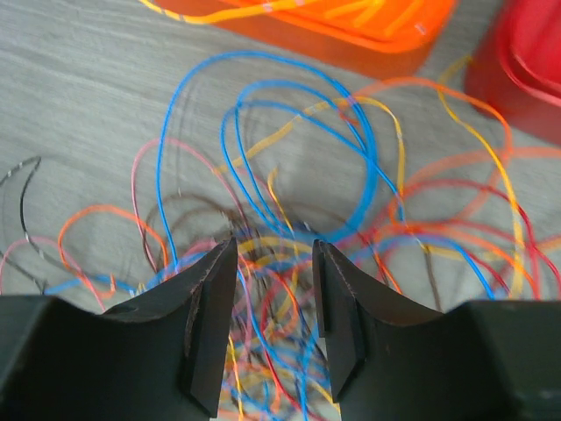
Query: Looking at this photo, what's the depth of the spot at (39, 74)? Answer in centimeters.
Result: 25.1 cm
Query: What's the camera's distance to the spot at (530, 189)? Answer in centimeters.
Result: 17.5 cm
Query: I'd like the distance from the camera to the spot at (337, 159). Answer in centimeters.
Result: 19.9 cm
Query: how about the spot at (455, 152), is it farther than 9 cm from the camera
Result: Yes
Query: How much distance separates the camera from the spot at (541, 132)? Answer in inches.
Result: 6.3 in
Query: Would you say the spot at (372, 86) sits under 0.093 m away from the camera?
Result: No
